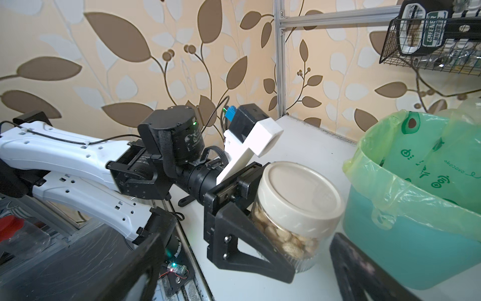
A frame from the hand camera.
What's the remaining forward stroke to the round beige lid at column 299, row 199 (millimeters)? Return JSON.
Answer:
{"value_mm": 53}
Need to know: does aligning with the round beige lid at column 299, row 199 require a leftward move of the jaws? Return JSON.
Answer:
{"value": false}
